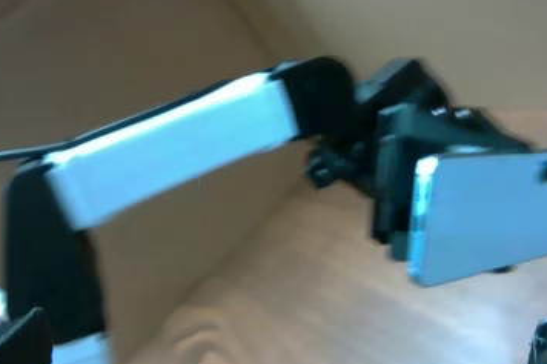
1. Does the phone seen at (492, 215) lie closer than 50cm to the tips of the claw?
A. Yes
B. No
A
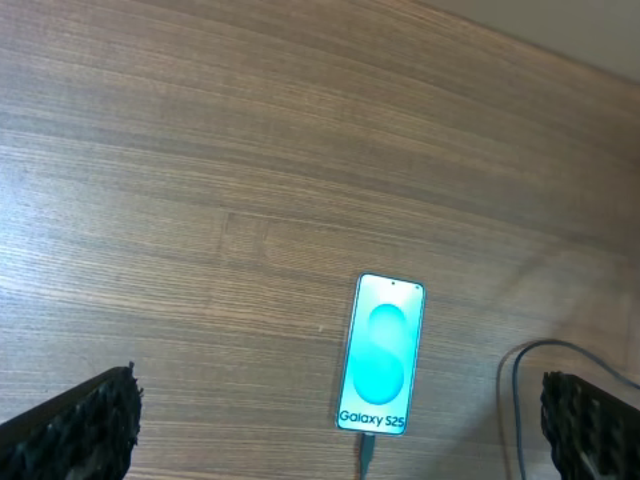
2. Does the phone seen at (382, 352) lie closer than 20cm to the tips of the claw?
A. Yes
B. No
B
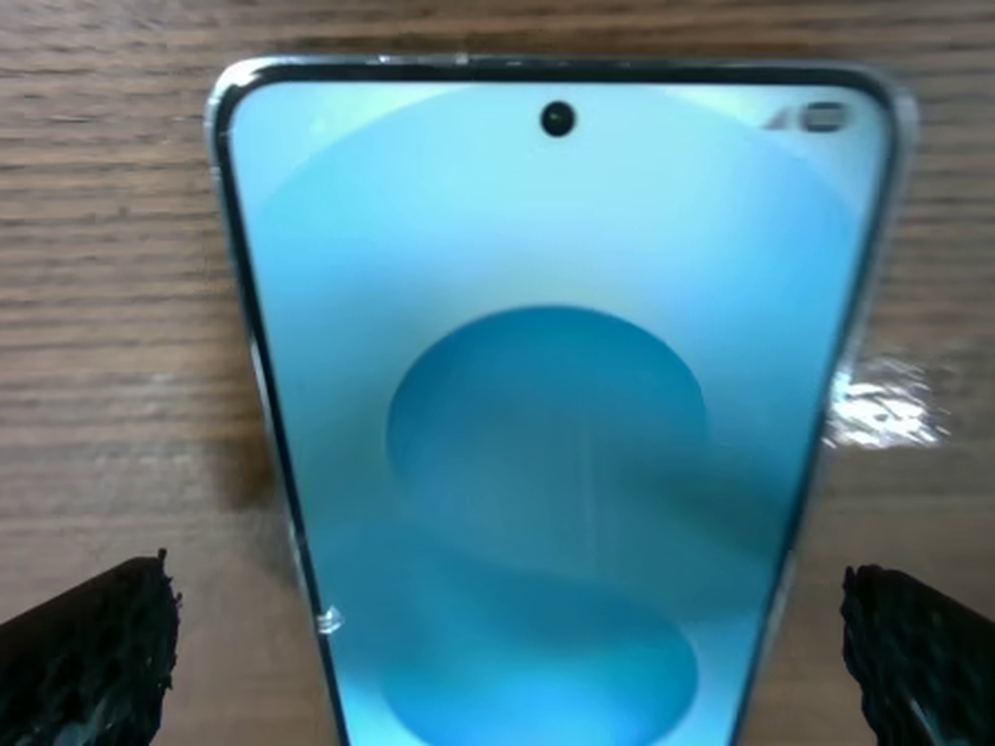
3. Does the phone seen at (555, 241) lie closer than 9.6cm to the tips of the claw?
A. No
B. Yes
B
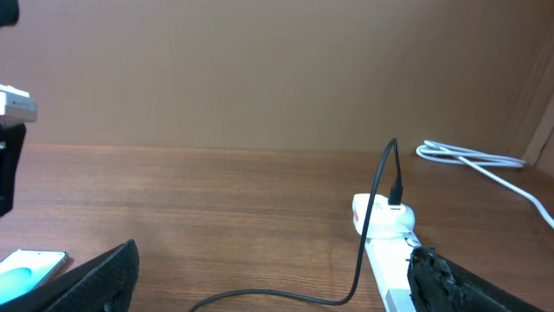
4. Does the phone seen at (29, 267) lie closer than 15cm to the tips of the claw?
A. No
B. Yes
A
